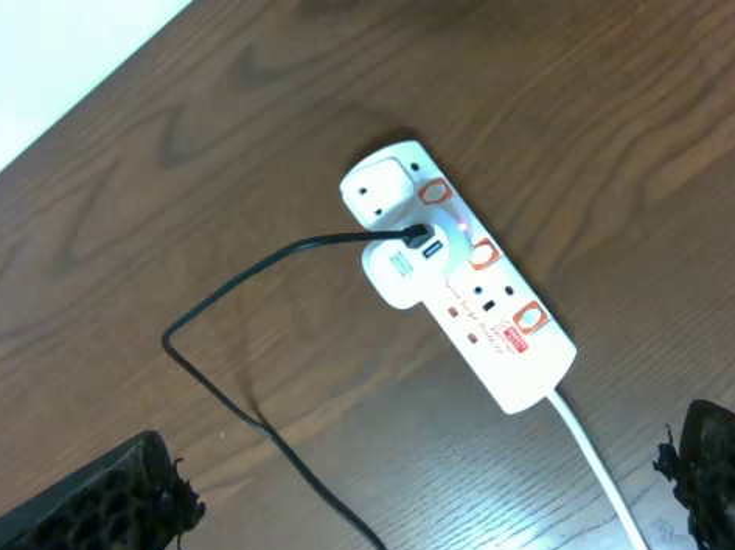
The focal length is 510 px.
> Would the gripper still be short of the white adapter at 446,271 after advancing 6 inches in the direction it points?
yes
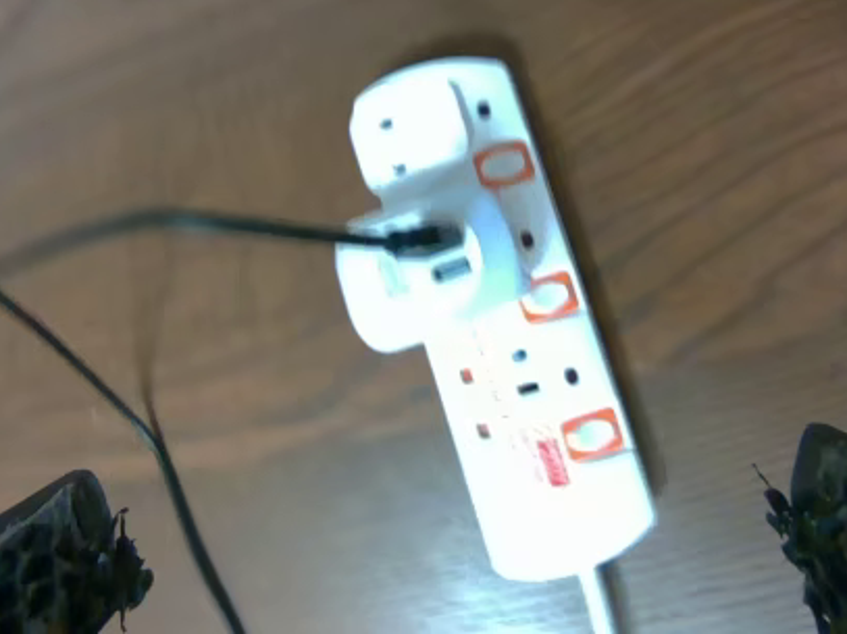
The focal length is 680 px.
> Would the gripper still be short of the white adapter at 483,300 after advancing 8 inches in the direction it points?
no
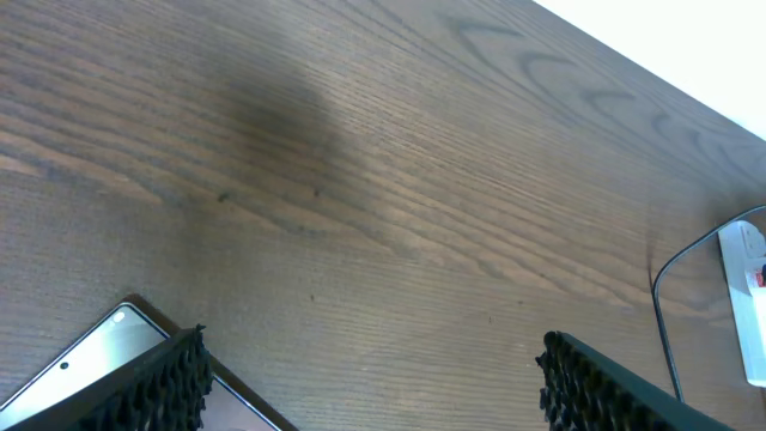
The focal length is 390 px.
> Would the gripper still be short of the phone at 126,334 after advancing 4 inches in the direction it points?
no
